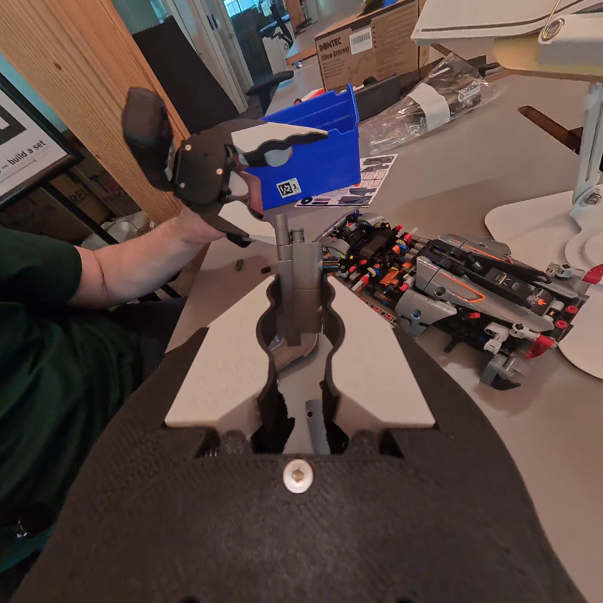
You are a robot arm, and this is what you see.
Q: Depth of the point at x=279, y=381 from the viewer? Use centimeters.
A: Around 27.7 centimeters
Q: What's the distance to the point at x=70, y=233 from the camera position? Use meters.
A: Around 2.461 meters
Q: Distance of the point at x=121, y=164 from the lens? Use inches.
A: Around 24.4 inches
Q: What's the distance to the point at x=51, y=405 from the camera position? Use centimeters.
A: Around 28.6 centimeters
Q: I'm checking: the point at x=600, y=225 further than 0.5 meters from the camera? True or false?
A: False
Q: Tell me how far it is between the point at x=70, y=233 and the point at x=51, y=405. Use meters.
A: Around 3.030 meters
